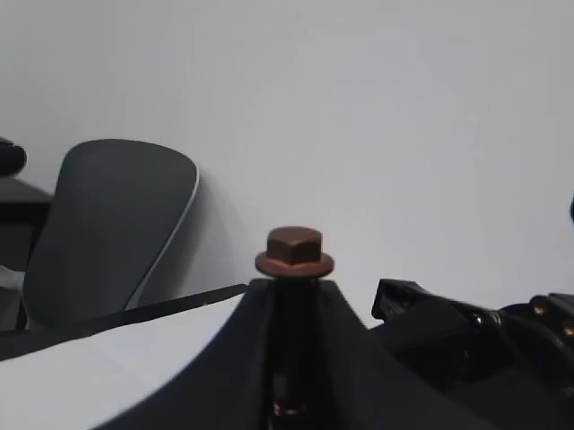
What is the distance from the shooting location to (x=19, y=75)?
4.585 ft

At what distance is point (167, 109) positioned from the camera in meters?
1.071

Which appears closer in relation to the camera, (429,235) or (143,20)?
(429,235)

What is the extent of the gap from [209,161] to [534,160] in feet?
2.120

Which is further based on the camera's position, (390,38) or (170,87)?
(170,87)

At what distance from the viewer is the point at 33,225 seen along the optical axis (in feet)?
4.236

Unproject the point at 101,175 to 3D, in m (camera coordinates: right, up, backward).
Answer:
(-0.454, 0.051, -1.086)

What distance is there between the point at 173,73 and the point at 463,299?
2.581 feet

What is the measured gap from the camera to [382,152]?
0.789 meters

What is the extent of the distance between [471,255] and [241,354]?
0.707 m

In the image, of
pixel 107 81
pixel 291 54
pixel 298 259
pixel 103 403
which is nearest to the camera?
pixel 298 259

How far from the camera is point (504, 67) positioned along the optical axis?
2.229ft

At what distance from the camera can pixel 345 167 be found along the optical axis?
2.716 feet

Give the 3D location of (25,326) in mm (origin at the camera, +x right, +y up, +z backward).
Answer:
(-721, -360, -1231)

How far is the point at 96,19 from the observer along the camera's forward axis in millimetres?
1158

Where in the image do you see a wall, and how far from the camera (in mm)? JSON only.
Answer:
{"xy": [359, 89], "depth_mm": 805}

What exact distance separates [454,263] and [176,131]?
686 millimetres

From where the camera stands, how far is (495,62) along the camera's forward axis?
68.6cm
